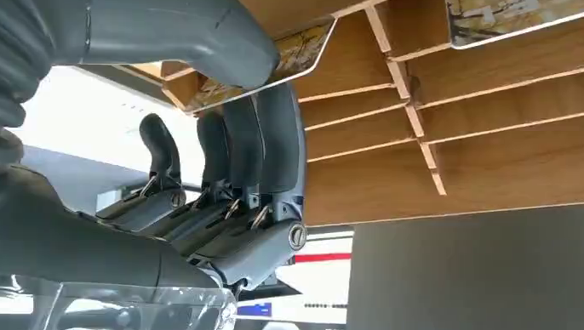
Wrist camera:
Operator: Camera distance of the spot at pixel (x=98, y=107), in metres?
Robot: Approximately 0.319 metres
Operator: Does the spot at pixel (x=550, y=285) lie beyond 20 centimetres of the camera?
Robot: Yes
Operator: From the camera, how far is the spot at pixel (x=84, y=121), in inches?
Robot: Approximately 13.9 inches
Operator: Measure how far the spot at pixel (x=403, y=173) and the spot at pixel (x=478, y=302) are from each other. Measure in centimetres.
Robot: Approximately 11.7 centimetres
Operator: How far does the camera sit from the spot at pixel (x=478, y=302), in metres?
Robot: Approximately 0.265 metres
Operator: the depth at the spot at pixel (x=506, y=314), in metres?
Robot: Approximately 0.253 metres
